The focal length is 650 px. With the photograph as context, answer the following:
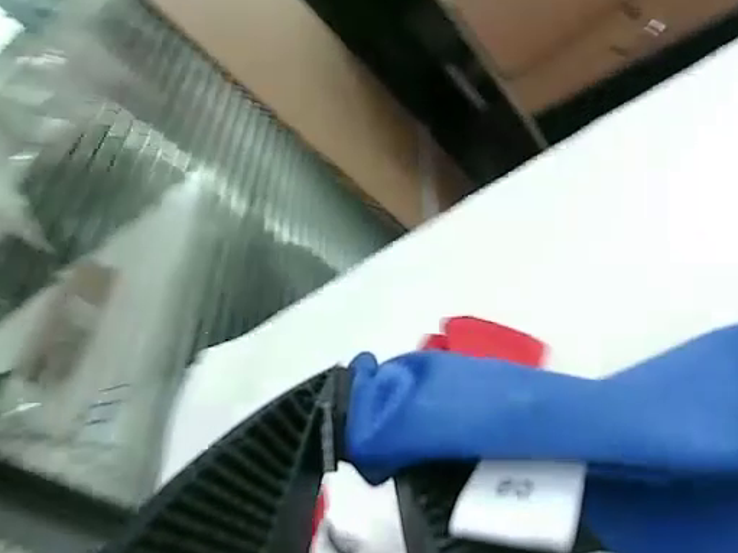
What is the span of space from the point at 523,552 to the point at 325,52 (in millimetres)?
1623

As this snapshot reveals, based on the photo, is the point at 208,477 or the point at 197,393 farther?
the point at 197,393

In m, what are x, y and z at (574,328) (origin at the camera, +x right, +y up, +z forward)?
(0.133, -0.034, 0.419)

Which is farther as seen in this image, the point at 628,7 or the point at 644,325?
the point at 628,7

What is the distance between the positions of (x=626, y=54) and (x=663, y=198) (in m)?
1.139

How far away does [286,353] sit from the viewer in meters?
0.616

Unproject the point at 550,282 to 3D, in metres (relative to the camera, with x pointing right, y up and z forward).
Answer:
(0.128, -0.004, 0.454)

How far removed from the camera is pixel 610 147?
1.614 feet

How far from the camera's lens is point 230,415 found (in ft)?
2.021

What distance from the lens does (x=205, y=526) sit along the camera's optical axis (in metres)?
0.088

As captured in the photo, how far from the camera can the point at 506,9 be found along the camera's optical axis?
1.405 m

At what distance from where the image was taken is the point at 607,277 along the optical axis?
42.4cm

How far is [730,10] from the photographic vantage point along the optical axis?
4.261 feet

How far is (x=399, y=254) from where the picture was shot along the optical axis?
0.588 m

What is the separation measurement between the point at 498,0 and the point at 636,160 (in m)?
1.060

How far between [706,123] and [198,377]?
52.7 cm
